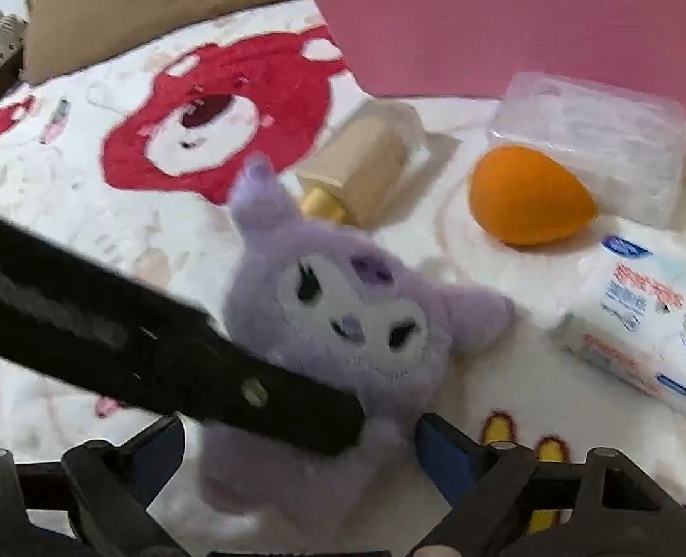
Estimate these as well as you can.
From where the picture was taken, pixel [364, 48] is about 24.4 cm away.
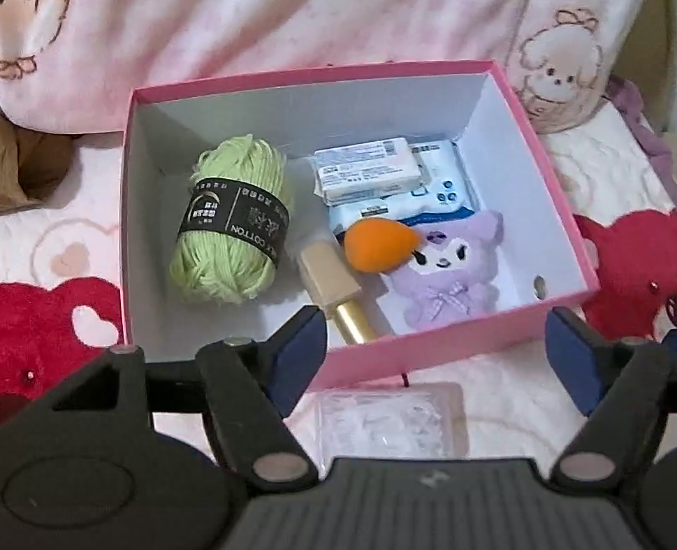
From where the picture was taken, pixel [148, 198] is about 36.9 cm away.
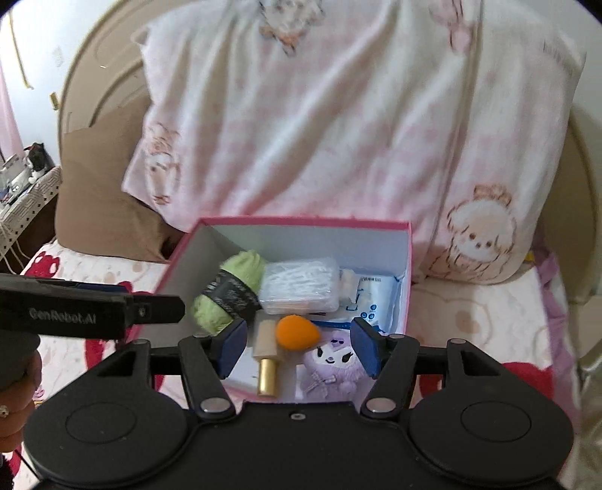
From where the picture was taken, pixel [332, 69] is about 28.1 cm away.
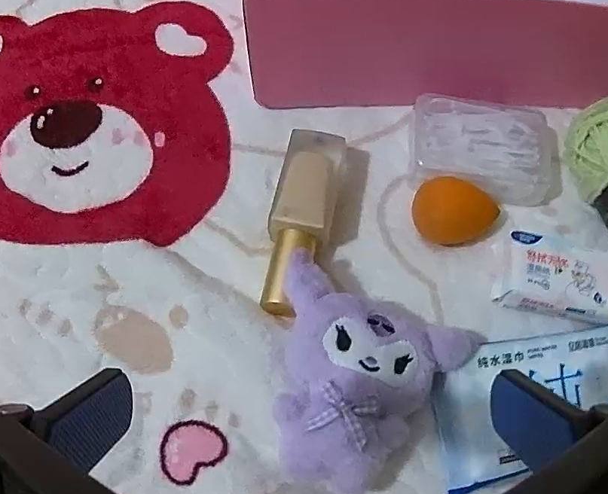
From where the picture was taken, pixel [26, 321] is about 29.2 cm away.
